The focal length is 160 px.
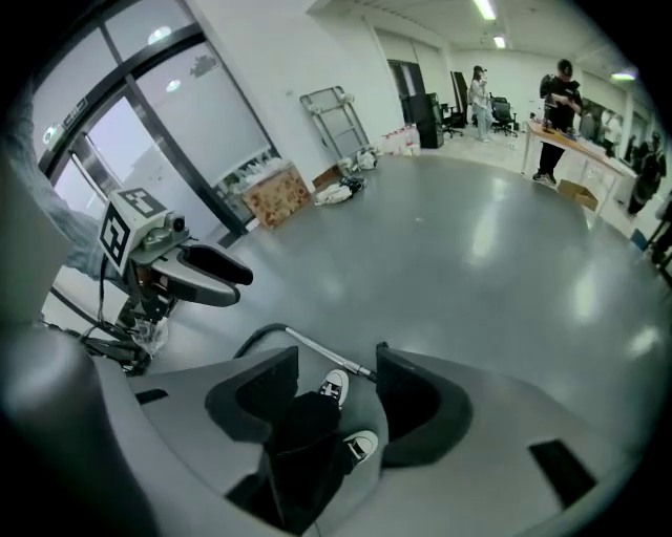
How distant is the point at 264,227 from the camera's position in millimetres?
1775

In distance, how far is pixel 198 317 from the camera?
120.3cm

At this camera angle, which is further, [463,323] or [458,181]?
[458,181]

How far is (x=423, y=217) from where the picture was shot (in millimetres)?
942

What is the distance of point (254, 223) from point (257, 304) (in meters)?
1.297

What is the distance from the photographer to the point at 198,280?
0.408ft

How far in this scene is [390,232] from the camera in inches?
38.16

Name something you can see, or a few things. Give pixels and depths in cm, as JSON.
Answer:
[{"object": "wand", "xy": [323, 352], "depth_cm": 64.3}, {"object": "trolley", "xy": [337, 122], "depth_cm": 149.3}]

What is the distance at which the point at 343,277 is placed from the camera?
885mm

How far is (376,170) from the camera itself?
1.691 m

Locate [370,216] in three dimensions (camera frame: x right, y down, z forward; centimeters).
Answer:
(26.5, -40.5, 114.6)

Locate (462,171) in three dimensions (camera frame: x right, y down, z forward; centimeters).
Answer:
(122.4, -95.0, 113.4)

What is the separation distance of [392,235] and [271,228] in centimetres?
126.2

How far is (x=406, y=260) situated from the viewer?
0.798 m

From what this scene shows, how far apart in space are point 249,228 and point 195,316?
120.0cm

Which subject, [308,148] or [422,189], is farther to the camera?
[308,148]

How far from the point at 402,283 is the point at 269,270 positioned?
0.966m

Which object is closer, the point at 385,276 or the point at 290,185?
the point at 385,276
